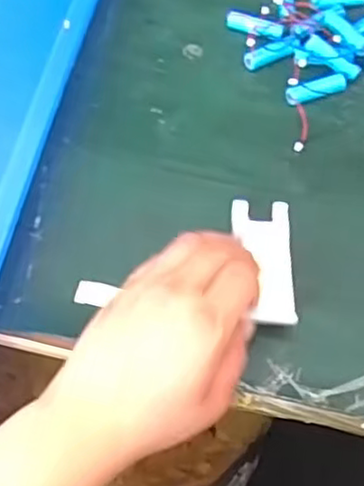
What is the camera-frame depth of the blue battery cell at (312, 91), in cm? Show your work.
Opposite edges: (285, 99), (347, 80)
Actual size across the line of sight ≈ 5.2 cm
Size in the image = sqrt((347 - 285)^2 + (99 - 80)^2) = 65 px
Focal length ≈ 670 px
Depth = focal length * actual size / size in the image = 670 * 5.2 / 65 = 53.6 cm
